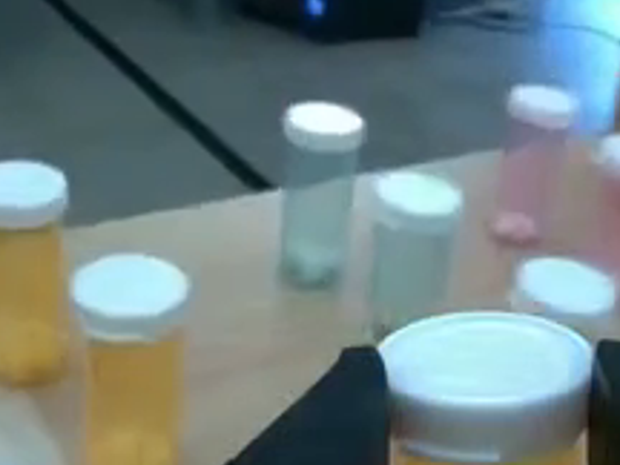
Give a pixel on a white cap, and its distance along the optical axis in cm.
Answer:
[489, 377], 10.3 cm

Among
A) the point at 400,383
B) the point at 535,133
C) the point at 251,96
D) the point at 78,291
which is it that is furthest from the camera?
the point at 251,96

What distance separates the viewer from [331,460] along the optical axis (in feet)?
0.25

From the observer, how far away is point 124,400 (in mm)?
232

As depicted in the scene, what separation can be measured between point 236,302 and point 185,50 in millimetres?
2978

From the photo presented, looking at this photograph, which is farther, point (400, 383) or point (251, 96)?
point (251, 96)

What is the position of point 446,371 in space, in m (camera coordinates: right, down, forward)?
(0.016, 0.016, 0.105)

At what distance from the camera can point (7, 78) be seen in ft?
9.37

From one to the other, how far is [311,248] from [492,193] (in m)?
0.12

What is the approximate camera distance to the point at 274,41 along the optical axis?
3.39 meters

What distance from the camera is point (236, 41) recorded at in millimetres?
3345

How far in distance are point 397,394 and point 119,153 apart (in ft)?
8.12

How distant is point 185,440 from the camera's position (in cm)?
26.4

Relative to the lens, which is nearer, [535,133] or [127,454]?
[127,454]

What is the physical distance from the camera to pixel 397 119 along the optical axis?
9.576 feet

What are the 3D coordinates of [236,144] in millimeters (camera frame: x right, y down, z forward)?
(-197, -244, 2637)

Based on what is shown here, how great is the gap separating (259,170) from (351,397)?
2.42m

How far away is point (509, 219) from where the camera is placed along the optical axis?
0.38 m
